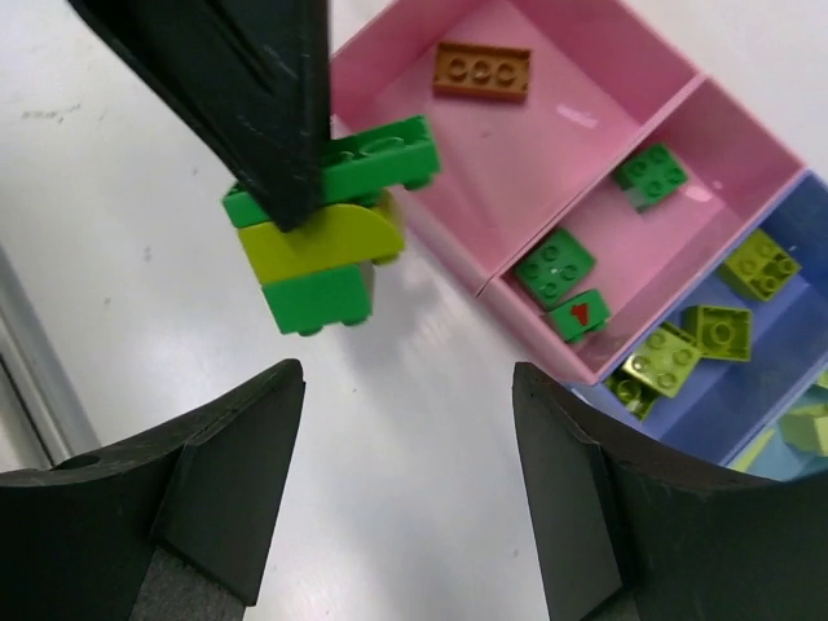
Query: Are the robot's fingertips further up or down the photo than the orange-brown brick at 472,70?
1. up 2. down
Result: 2.
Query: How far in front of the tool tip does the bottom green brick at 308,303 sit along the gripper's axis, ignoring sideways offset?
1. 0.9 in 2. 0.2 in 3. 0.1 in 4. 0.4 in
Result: 1.
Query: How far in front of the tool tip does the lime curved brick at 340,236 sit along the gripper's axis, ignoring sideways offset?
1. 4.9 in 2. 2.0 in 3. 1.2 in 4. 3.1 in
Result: 3.
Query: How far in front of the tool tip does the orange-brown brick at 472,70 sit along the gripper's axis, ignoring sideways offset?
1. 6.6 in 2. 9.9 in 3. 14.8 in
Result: 2.
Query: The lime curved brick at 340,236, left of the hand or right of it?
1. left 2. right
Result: 1.
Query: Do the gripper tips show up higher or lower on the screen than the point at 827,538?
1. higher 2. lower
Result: 1.
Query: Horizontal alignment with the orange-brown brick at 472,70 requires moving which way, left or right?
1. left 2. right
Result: 2.
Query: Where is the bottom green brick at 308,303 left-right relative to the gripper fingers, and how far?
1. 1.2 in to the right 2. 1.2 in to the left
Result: 2.
